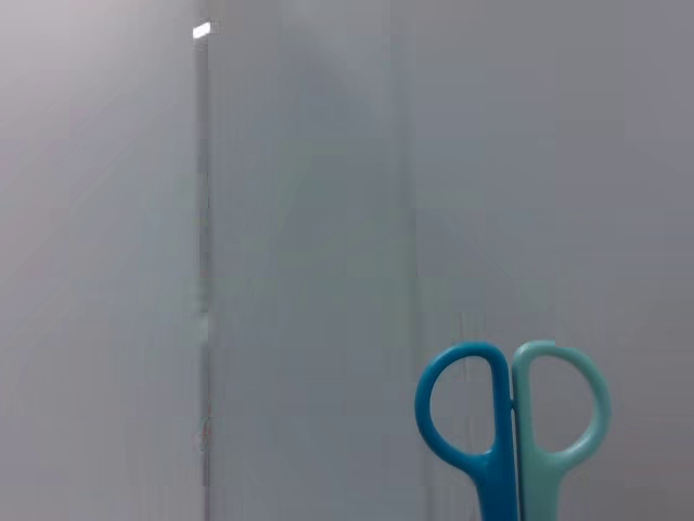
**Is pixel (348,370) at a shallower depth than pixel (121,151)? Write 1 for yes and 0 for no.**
1

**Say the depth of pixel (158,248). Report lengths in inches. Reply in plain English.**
Roughly 33.5 in from the viewpoint.

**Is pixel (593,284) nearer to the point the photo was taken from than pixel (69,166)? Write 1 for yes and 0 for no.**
1

